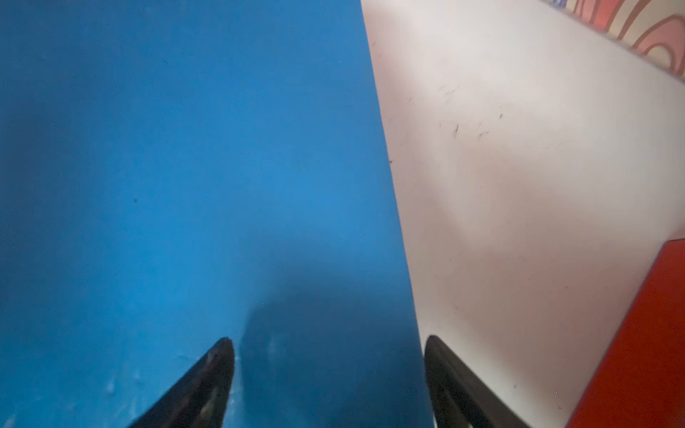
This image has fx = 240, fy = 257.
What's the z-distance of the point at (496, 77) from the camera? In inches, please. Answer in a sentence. The point at (496, 77) sits 10.8in from the camera.
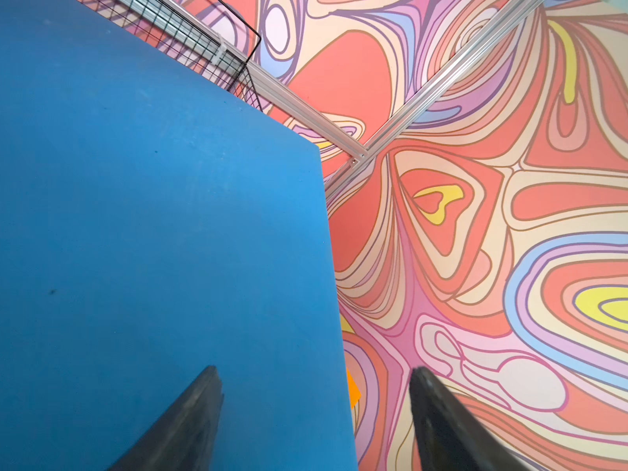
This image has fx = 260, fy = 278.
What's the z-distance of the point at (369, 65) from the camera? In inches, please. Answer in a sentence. The point at (369, 65) sits 21.5in from the camera.
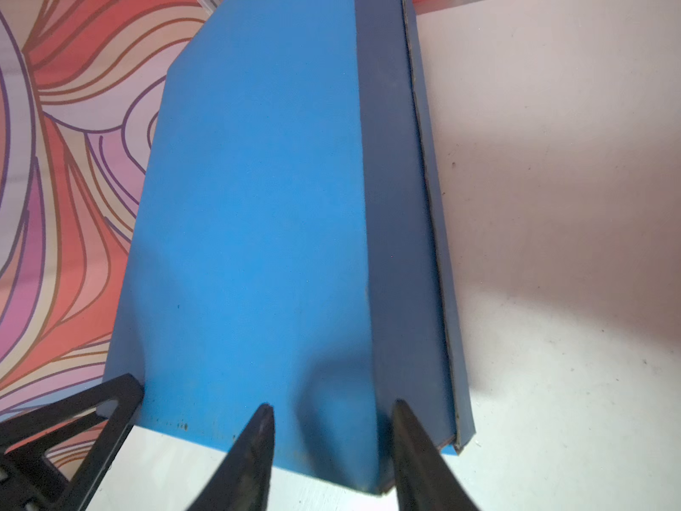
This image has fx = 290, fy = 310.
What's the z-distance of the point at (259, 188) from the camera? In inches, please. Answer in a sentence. The point at (259, 188) sits 5.8in from the camera.
